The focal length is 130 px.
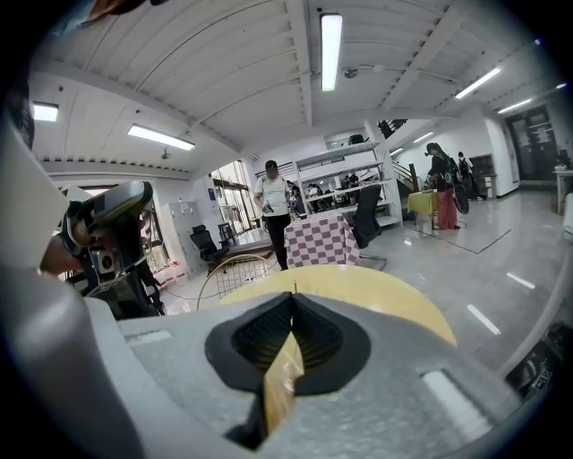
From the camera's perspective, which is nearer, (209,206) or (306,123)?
(306,123)

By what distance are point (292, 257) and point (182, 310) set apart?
201.0 centimetres

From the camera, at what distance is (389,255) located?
5.587ft

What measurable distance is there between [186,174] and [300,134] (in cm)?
387.5

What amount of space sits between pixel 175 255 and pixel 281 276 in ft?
12.557

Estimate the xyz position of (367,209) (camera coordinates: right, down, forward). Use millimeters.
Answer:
(859, -185, 1330)

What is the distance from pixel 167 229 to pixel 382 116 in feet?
20.576

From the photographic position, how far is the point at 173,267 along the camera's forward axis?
2592 millimetres

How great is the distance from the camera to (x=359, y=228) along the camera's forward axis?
4.238 ft

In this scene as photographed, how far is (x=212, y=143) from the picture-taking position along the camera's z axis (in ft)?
9.338

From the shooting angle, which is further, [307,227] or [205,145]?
[205,145]

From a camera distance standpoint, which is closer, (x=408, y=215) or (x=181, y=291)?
(x=181, y=291)

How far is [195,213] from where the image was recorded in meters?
3.518

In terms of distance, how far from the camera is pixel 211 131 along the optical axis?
2357 mm

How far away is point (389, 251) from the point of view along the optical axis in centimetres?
180.0

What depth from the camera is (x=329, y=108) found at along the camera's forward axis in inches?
98.18

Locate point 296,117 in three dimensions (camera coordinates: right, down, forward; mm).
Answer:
(214, -2617, 2740)

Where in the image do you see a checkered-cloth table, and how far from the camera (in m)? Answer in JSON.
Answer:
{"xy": [320, 239], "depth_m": 1.393}
